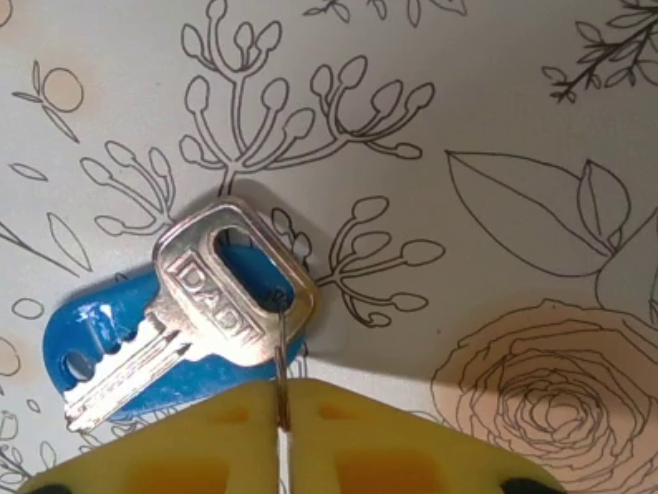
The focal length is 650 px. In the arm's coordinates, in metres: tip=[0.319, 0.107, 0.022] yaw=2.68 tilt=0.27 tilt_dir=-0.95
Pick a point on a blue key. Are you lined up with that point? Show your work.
Blue key: pixel (115, 309)
Where the gripper would land: (296, 368)
Error right in the picture ≈ -0.030 m
Error up in the picture ≈ 0.007 m
Picture right, in the arm's axes = (cos(yaw), sin(yaw)) = (cos(2.68), sin(2.68)) = (-0.895, 0.445)
Picture up, in the arm's axes = (-sin(yaw), cos(yaw)) = (-0.445, -0.895)
Move = error right × picture right + error up × picture up = -0.030 × (-0.895, 0.445) + 0.007 × (-0.445, -0.895) = (0.024, -0.020) m
Target = tip + move = (0.319, 0.107) + (0.024, -0.020) = (0.343, 0.087) m
Length of the move = √(0.024² + (-0.020)²) = 0.031 m
Lined up (within 0.02 m)? 0.031 ≥ 0.02, so no
